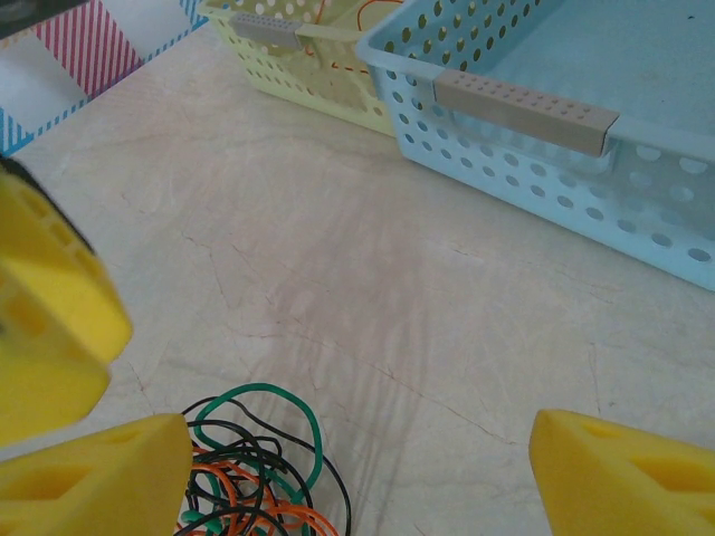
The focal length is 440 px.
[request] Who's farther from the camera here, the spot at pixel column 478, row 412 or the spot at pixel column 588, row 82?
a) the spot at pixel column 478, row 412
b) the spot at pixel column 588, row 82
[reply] b) the spot at pixel column 588, row 82
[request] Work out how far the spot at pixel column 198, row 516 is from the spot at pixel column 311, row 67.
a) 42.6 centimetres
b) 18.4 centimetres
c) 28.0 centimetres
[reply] c) 28.0 centimetres
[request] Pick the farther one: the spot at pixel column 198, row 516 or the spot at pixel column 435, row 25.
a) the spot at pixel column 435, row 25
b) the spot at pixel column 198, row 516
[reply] a) the spot at pixel column 435, row 25
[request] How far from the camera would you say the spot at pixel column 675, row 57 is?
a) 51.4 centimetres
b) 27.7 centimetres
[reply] b) 27.7 centimetres
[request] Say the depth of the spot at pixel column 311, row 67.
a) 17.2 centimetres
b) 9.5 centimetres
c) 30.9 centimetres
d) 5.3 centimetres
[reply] c) 30.9 centimetres
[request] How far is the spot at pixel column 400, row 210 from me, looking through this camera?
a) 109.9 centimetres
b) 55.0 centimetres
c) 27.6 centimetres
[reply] c) 27.6 centimetres
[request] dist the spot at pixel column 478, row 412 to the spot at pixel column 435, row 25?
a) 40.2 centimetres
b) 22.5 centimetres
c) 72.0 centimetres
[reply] b) 22.5 centimetres
